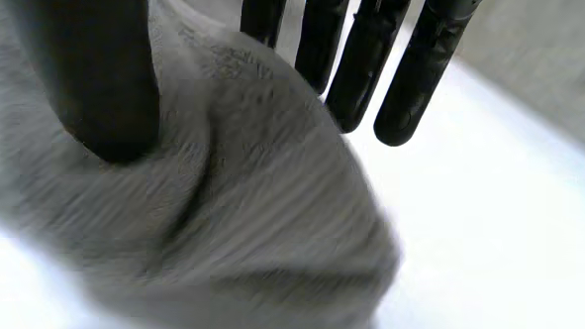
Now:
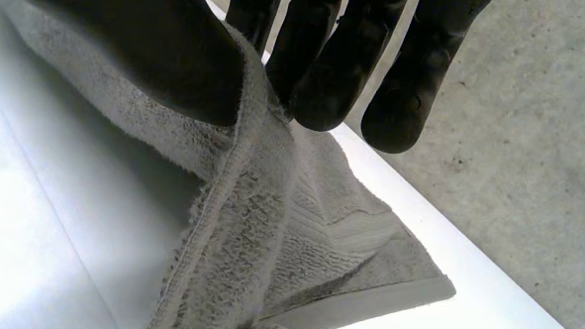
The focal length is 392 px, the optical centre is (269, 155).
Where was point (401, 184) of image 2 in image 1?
[515, 113]
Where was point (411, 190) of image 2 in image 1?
[527, 119]
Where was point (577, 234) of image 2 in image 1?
out of view
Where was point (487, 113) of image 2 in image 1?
out of view
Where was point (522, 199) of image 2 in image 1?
out of view
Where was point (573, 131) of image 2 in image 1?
out of view
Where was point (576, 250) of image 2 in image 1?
out of view
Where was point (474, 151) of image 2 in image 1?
out of view
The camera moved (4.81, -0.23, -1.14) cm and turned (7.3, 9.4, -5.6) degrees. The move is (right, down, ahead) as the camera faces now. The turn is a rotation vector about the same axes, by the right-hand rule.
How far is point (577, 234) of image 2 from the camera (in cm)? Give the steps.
In image 1: out of view, so can't triangulate
Estimated depth ≈ 51.1 cm
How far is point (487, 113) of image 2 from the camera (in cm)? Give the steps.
In image 1: out of view, so can't triangulate
Estimated depth ≈ 56.7 cm
